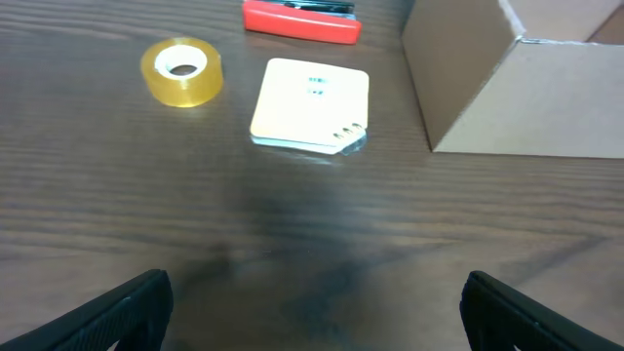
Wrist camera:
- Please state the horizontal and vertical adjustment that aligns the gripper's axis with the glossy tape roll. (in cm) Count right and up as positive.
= [-9, 3]
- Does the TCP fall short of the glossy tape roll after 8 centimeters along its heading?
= Yes
